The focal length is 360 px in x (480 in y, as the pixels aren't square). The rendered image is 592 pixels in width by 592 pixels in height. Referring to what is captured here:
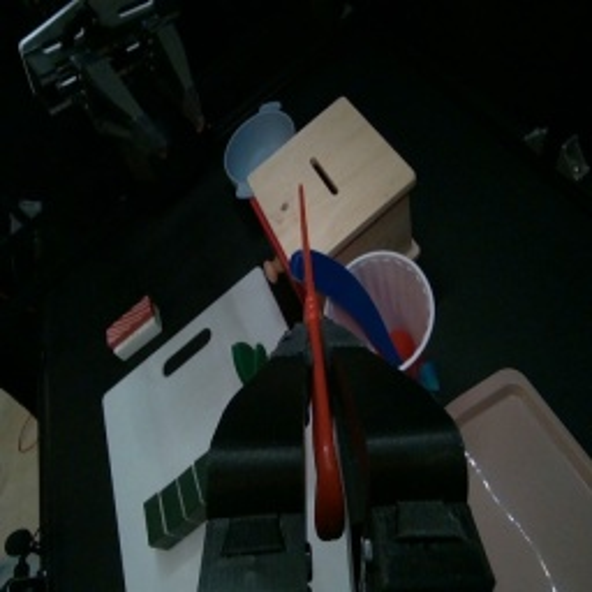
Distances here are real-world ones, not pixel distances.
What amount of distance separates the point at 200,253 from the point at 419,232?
13.19 inches

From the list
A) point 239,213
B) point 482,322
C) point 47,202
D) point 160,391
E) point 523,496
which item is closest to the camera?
point 523,496

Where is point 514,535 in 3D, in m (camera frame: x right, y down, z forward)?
(0.191, 0.160, 0.318)

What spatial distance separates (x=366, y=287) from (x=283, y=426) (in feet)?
0.999

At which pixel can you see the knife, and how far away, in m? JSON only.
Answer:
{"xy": [324, 435], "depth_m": 0.093}

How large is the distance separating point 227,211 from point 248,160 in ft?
0.234

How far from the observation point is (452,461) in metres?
0.072

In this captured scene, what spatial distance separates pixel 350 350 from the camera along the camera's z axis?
0.357ft

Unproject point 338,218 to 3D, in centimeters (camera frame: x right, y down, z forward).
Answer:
(4.3, -6.0, 38.5)

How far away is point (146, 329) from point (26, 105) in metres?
0.422

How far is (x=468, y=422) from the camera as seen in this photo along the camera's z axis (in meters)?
0.367

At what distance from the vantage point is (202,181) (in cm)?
65.9

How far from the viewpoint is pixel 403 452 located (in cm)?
7.3

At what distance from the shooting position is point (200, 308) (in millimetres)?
536

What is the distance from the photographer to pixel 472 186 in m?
0.481

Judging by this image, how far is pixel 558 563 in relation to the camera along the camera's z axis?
0.301 metres

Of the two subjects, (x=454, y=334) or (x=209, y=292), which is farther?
(x=209, y=292)

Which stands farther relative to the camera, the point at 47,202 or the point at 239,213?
the point at 47,202
